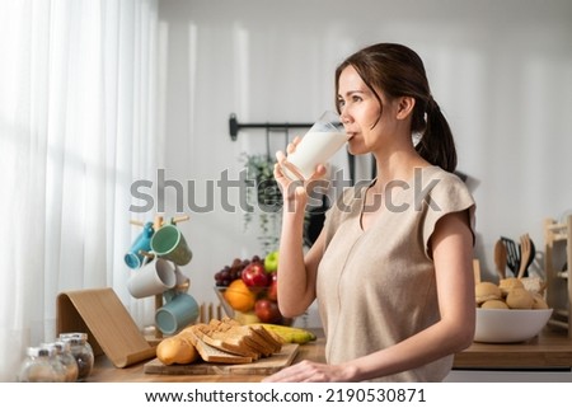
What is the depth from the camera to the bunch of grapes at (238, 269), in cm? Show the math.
Edge pixels: (215, 284), (259, 256)
Physical size across the line of sight ≈ 16.4 cm
Apparent size = sqrt((259 - 215)^2 + (284 - 256)^2) = 52 px
Focal length ≈ 780 px
Depth = focal length * physical size / apparent size = 780 * 16.4 / 52 = 246.0 cm
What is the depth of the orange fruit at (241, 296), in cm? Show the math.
Edge pixels: (229, 285), (252, 310)
Physical size across the line of sight ≈ 9.9 cm
Apparent size = sqrt((252 - 229)^2 + (310 - 285)^2) = 34 px
Depth = focal length * physical size / apparent size = 780 * 9.9 / 34 = 227.1 cm
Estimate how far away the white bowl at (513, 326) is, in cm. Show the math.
Edge pixels: (475, 325), (545, 326)
Physical size across the line of sight ≈ 19.2 cm
Apparent size = sqrt((545 - 475)^2 + (326 - 325)^2) = 70 px
Depth = focal length * physical size / apparent size = 780 * 19.2 / 70 = 213.9 cm
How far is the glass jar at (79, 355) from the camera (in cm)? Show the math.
Edge pixels: (62, 333), (85, 379)
Physical size across the line of sight ≈ 8.9 cm
Apparent size = sqrt((85 - 62)^2 + (379 - 333)^2) = 51 px
Depth = focal length * physical size / apparent size = 780 * 8.9 / 51 = 136.1 cm
